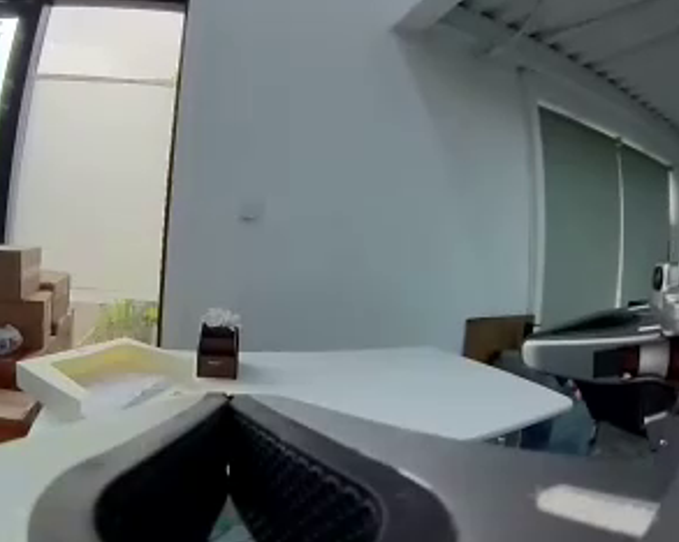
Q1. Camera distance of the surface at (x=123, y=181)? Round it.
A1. 152 cm

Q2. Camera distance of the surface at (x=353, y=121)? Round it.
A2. 175 cm

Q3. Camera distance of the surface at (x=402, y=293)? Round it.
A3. 193 cm

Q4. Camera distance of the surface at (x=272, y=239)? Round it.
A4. 160 cm

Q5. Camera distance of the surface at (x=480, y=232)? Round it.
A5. 216 cm

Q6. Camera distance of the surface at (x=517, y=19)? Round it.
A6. 201 cm

